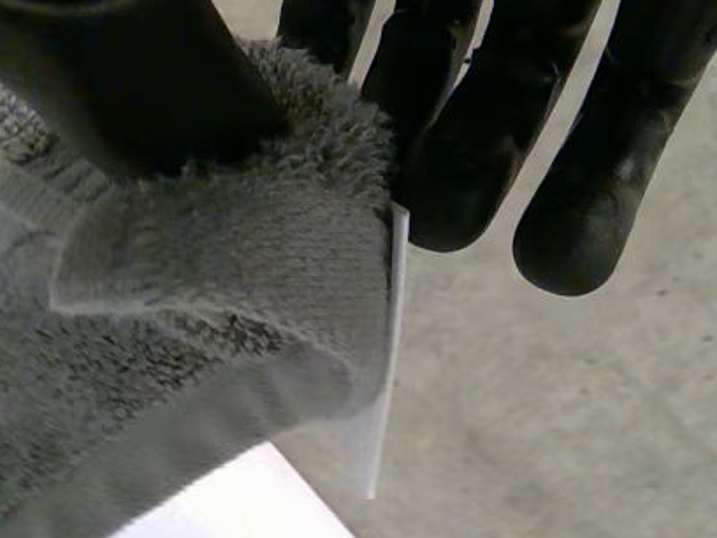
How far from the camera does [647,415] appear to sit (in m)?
0.595

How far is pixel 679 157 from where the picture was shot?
57.8cm

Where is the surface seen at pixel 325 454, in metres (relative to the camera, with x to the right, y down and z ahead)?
(-0.033, 0.186, 0.689)

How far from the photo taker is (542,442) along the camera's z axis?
24.57 inches

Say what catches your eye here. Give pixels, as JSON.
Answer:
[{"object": "thin white label", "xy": [391, 357]}]

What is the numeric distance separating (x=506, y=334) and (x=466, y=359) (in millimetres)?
44

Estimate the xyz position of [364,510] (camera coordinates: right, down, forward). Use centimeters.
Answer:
(0.6, 24.1, 68.0)

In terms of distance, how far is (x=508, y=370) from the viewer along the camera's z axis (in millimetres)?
631

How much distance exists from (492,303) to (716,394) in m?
0.200

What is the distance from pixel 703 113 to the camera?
0.571m

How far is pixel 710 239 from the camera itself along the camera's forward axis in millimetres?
573

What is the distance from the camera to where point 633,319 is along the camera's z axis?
59.5 centimetres

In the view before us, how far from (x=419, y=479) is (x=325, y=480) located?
96 millimetres

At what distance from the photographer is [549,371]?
620mm

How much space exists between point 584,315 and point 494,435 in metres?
0.137
